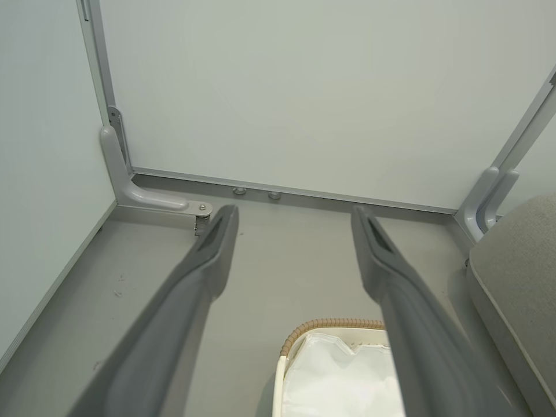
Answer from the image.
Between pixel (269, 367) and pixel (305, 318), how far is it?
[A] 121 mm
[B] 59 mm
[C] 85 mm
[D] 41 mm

A

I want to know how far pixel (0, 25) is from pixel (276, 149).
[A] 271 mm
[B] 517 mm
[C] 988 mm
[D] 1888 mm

B

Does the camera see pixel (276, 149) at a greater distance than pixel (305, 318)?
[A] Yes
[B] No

A

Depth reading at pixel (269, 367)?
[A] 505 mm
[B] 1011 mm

A

